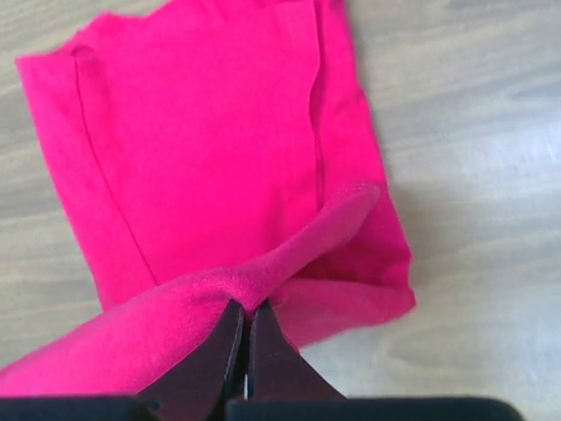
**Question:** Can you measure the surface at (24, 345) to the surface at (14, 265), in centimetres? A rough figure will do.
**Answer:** 7 centimeters

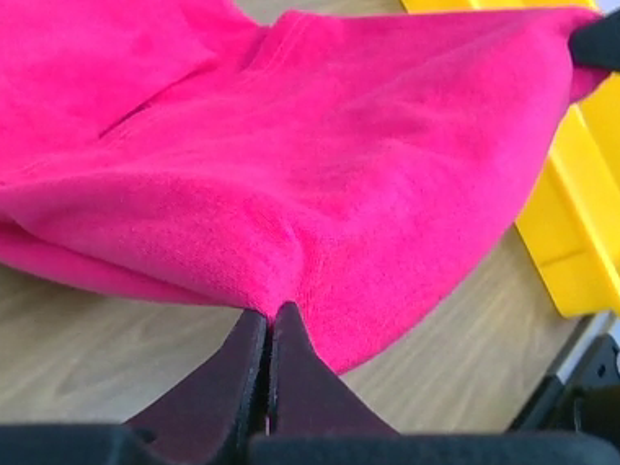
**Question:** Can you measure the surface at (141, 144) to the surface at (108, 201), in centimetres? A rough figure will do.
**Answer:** 11 centimeters

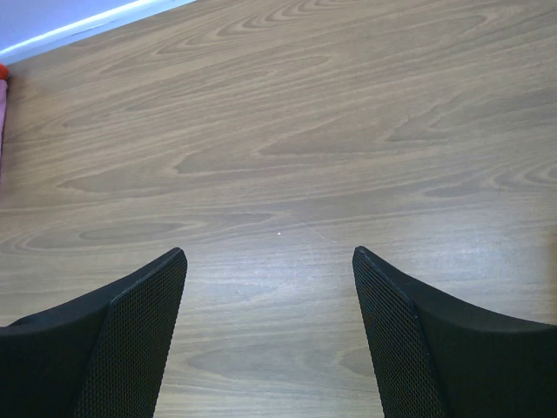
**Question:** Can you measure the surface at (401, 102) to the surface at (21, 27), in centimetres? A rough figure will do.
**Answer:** 61 centimeters

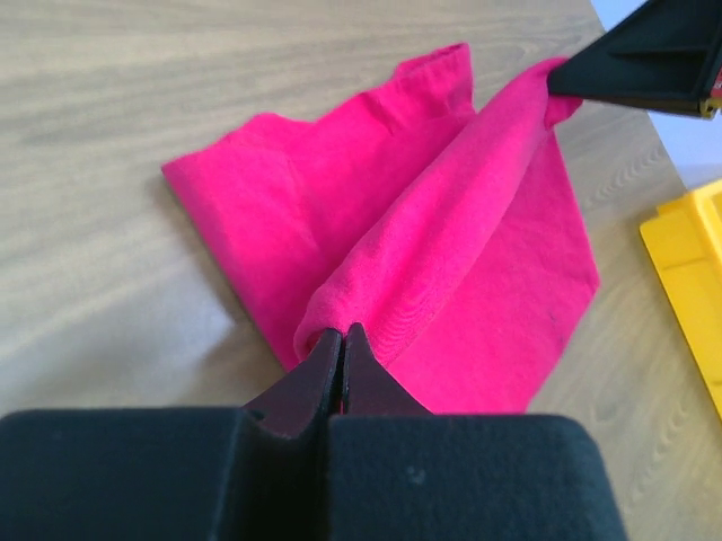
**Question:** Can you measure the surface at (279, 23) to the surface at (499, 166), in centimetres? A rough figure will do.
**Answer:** 17 centimeters

